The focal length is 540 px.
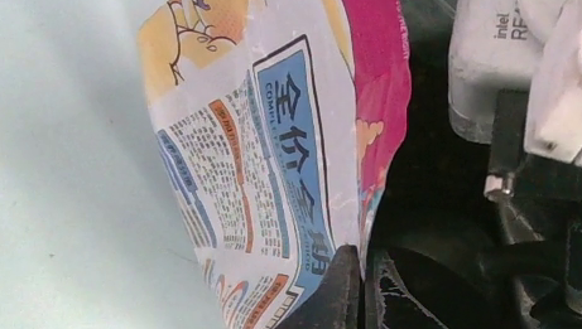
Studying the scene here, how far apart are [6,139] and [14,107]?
2.5cm

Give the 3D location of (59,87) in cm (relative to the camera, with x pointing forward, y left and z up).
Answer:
(45.1, 17.5, 5.8)

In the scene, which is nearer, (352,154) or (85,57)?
(352,154)

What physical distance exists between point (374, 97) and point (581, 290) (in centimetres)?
6.8

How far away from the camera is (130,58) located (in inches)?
17.48

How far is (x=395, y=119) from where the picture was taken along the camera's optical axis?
121mm

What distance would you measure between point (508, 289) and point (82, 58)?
0.36 meters

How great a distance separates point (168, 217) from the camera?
44.2cm

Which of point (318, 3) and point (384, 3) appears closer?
point (384, 3)

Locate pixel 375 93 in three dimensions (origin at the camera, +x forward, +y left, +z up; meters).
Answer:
(0.124, -0.020, 0.016)

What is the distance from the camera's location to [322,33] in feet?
0.46

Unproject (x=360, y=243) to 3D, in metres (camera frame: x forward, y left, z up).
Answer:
(0.132, -0.017, -0.020)

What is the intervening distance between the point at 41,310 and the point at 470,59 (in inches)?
17.76

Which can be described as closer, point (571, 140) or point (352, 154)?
point (571, 140)

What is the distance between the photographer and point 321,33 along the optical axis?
0.460 feet

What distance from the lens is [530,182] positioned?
0.304ft

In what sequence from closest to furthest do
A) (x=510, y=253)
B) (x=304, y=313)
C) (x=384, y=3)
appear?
(x=304, y=313), (x=384, y=3), (x=510, y=253)

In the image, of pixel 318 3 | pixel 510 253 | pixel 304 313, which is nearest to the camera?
pixel 304 313

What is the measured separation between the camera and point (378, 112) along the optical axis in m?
0.12

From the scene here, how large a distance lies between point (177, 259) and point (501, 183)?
0.38m

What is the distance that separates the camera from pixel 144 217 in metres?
0.45

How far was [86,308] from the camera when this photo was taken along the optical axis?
0.45 metres
